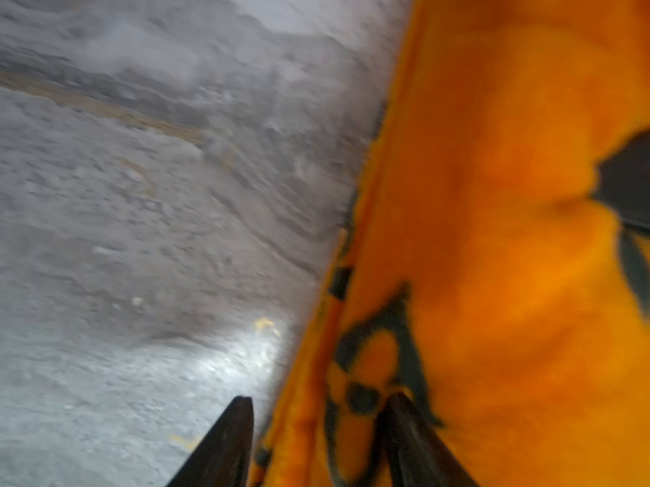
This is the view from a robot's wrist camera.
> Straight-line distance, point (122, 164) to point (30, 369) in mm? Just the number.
80
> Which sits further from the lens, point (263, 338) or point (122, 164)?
point (263, 338)
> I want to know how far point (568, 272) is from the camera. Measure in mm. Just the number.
73
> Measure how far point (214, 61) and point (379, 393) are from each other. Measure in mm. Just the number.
121
